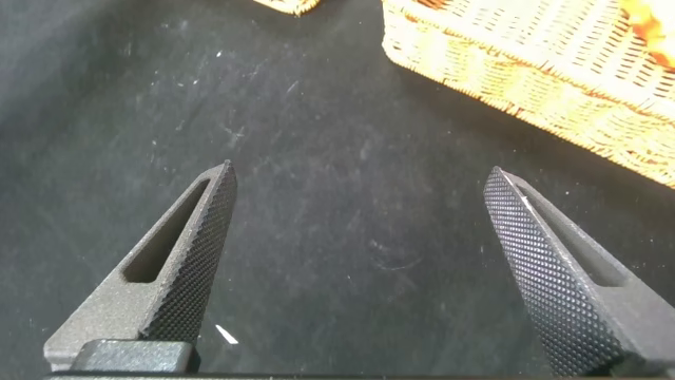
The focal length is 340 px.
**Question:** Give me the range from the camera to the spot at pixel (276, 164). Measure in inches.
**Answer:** ~11.7 in

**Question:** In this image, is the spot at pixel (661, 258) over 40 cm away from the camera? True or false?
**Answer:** false

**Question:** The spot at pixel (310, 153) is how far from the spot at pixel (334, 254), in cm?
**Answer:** ~8.9 cm

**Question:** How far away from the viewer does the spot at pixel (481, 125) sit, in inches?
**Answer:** ~10.6 in

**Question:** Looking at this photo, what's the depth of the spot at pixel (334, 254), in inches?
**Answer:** ~10.5 in

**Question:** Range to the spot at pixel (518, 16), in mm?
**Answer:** ~281 mm

